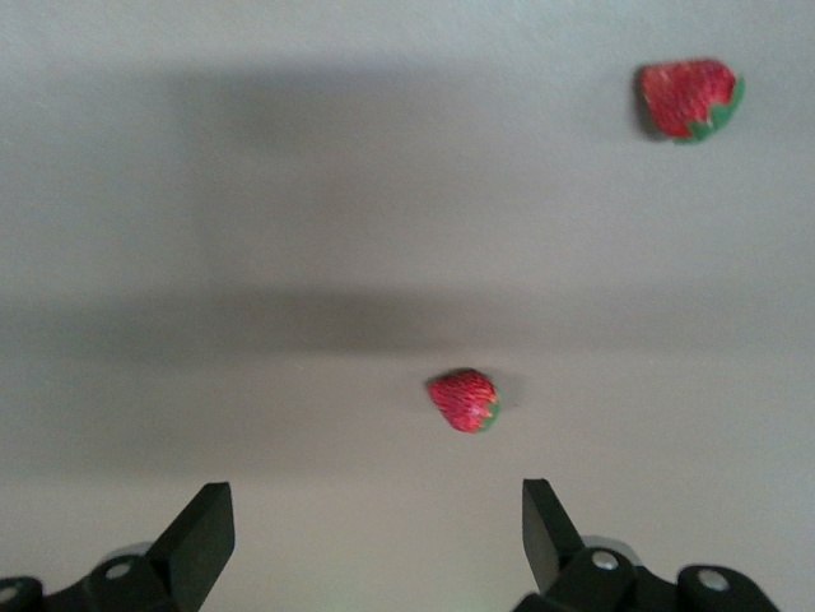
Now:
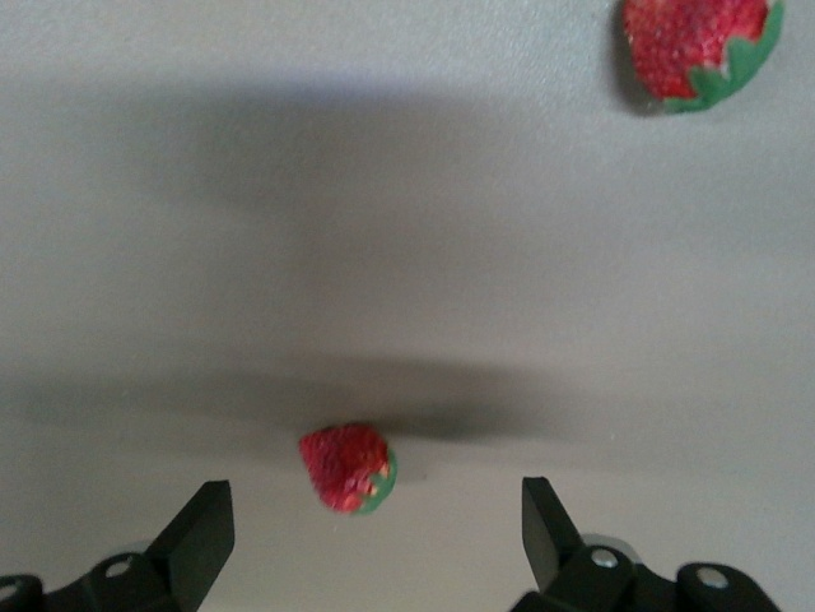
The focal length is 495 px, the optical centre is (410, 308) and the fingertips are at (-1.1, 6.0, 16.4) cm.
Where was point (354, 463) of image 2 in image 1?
[472, 397]
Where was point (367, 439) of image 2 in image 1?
[479, 381]
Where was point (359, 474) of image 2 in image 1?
[476, 404]
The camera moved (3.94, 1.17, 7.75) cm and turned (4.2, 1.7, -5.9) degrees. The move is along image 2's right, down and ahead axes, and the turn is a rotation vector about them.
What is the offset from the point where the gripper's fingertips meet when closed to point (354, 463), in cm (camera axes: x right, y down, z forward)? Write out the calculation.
Match in image 1: (472, 397)
Lens distortion: small
Corrected for the turn = (472, 397) rotated by (-4.2, -1.7, 5.9) degrees = (447, 440)
Parallax in x = 447 - 354 = 93 px
Pixels from centre = 447 - 410 = 37 px
Depth = (focal length * move right - pixels from centre * move ahead) / parallax = (495 * 3.94 - 37 * 7.75) / 93 = (1950.3 - 286.75) / 93 = 1663.55 / 93 = 17.9 cm
Right of the camera = (x - centre x) * depth / focal length = (354 - 410) * 17.9 / 495 = -2.0 cm
Down from the camera = (y - centre y) * depth / focal length = (463 - 308) * 17.9 / 495 = 5.6 cm
Offset = (right, down, depth) - fingertips = (-2.0, 5.6, 17.9) - (-1.1, 6.0, 16.4) = (-0.9, -0.4, 1.5) cm
Between the fingers? maybe
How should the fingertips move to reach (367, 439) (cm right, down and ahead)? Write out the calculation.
Match in image 1: (479, 381)
Lens distortion: small
Corrected for the turn = (479, 381) rotated by (-4.2, -1.7, 5.9) degrees = (455, 424)
Parallax in x = 455 - 367 = 88 px
Pixels from centre = 455 - 410 = 45 px
Depth = (focal length * move right - pixels from centre * move ahead) / parallax = (495 * 3.94 - 45 * 7.75) / 88 = (1950.3 - 348.75) / 88 = 1601.55 / 88 = 18.2 cm
Right of the camera = (x - centre x) * depth / focal length = (367 - 410) * 18.2 / 495 = -1.6 cm
Down from the camera = (y - centre y) * depth / focal length = (439 - 308) * 18.2 / 495 = 4.8 cm
Offset = (right, down, depth) - fingertips = (-1.6, 4.8, 18.2) - (-1.1, 6.0, 16.4) = (-0.5, -1.2, 1.8) cm
Between the fingers? no
